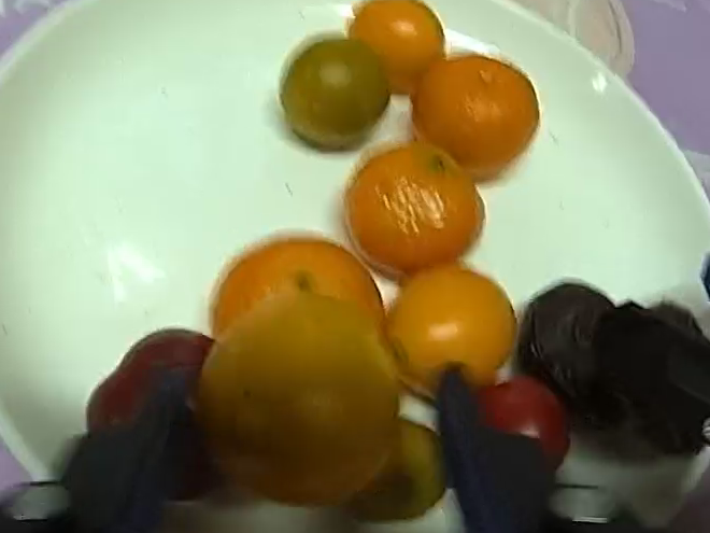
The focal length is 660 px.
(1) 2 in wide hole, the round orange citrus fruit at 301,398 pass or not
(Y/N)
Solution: Y.
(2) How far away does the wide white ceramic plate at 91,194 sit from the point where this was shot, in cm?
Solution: 20.3 cm.
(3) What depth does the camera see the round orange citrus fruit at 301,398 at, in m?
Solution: 0.095 m.
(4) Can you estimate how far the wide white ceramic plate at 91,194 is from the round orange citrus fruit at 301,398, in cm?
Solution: 13.1 cm.
